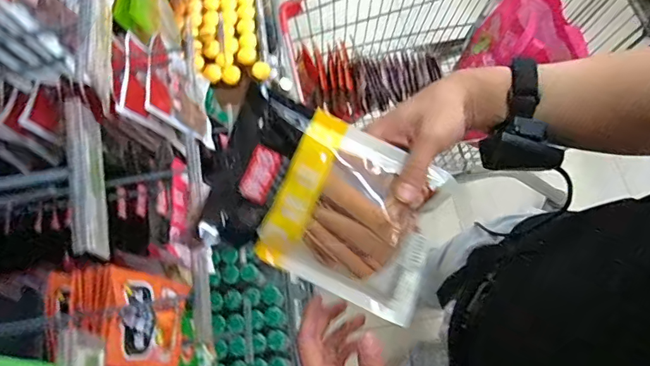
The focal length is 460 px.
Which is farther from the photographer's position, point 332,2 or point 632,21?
point 332,2

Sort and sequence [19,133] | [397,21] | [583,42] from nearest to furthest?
[19,133] < [583,42] < [397,21]

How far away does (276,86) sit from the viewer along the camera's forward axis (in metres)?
1.40

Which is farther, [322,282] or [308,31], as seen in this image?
[308,31]

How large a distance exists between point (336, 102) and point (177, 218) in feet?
2.07

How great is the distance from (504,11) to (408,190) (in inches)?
31.06

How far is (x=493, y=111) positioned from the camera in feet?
1.38

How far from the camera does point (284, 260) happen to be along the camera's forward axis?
40.0cm

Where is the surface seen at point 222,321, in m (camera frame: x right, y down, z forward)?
(-0.213, 0.289, 0.964)

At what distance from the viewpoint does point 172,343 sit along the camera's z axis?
2.078 ft

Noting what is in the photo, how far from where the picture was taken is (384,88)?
3.694 ft

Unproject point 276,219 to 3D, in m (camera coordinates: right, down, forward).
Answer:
(-0.040, 0.030, 0.384)

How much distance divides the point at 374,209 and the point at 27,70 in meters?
0.44

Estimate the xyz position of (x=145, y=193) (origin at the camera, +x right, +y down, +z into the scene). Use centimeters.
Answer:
(-23.8, 1.4, 61.1)

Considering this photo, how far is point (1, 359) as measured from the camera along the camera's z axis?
1.092 feet

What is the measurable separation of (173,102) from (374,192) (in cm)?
42.8

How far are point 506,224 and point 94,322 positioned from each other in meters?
0.53

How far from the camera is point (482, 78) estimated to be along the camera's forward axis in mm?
411

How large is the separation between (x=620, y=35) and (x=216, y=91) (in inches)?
35.58

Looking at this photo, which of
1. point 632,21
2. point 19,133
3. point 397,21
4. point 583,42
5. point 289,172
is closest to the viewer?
point 289,172

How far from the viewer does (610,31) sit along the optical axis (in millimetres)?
883

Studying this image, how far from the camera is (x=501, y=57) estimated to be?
3.274 ft

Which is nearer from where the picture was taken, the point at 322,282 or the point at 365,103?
the point at 322,282
